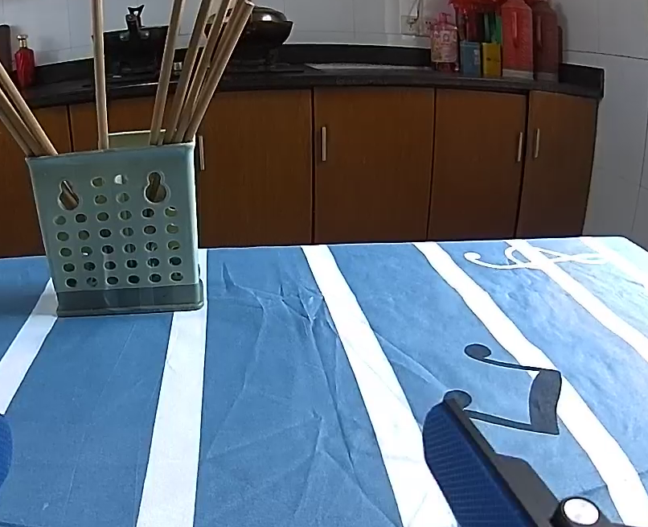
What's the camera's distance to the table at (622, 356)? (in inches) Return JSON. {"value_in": 14.8}
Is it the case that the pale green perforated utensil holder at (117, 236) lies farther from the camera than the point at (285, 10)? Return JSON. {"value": false}
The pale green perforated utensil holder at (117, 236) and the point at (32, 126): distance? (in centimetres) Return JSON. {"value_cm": 11.4}
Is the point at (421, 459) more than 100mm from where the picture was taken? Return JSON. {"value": true}
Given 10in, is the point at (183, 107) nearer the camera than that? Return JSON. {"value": false}
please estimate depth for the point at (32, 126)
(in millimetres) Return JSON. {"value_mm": 313}
